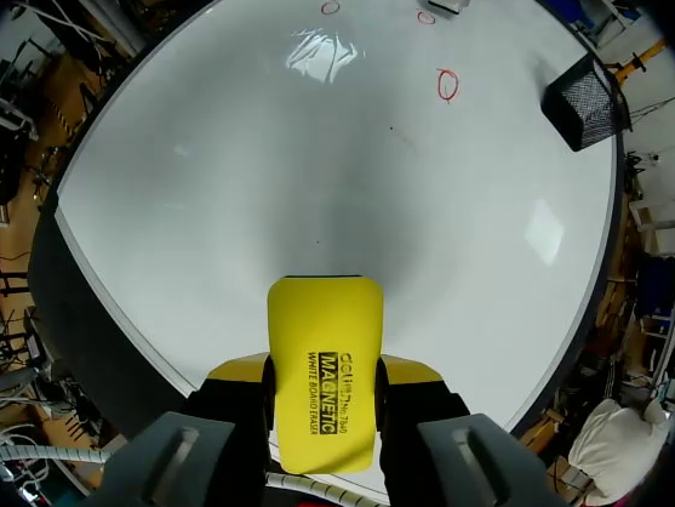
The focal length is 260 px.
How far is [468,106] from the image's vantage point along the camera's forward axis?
0.18 meters

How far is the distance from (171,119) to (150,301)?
0.16m

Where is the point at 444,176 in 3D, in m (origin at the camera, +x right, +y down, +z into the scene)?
(0.083, -0.059, 0.179)

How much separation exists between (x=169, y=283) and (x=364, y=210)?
0.527 ft

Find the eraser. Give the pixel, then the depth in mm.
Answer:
(324, 369), 93 mm

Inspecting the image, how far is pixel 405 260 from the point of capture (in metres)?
0.18

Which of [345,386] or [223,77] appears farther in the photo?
[223,77]

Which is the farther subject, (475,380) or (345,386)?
(475,380)

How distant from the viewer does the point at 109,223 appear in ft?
0.55

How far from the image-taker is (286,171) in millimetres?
175

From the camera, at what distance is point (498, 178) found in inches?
7.12

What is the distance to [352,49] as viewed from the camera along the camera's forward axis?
0.586ft

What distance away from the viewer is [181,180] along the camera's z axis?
17.1 centimetres

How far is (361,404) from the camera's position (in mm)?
93

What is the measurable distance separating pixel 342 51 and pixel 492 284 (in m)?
0.24

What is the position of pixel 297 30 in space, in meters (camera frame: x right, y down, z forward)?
(-0.036, -0.217, 0.177)

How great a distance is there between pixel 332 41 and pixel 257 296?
9.19 inches
